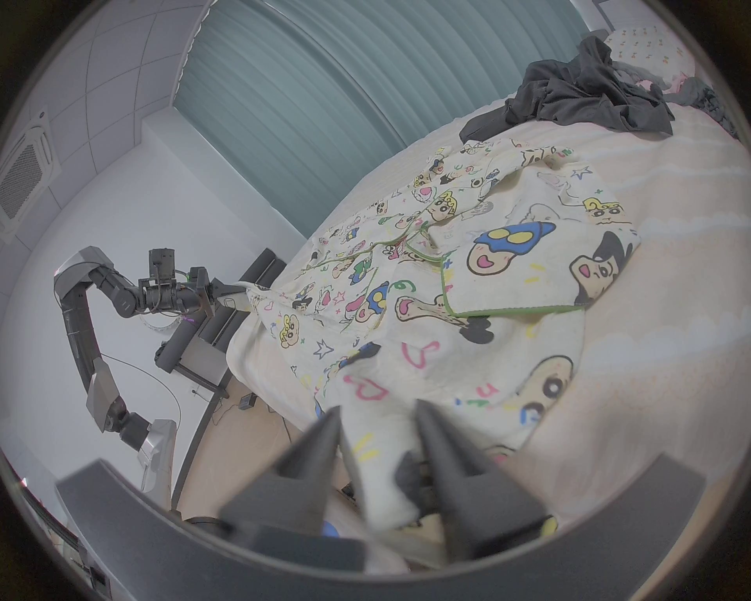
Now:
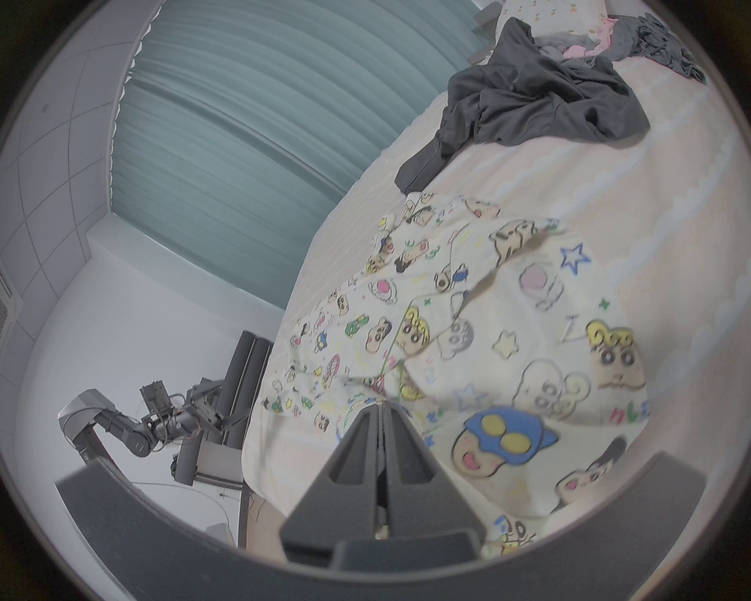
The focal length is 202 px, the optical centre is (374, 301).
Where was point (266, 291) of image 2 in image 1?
[298, 218]
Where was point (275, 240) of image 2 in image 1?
[323, 171]
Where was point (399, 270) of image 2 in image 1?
[443, 183]
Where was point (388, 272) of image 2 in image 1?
[433, 184]
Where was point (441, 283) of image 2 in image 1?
[476, 182]
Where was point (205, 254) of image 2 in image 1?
[252, 166]
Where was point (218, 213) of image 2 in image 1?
[277, 129]
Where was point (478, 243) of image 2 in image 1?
[512, 156]
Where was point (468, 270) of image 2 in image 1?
[499, 171]
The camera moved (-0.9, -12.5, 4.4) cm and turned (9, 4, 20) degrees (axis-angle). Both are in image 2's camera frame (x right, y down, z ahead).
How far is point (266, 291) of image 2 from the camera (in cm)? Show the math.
Same point in image 1: (298, 218)
Lens distortion: too large to triangulate
Depth: about 222.2 cm
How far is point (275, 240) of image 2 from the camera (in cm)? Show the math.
Same point in image 1: (323, 171)
Lens distortion: too large to triangulate
Depth: about 174.9 cm
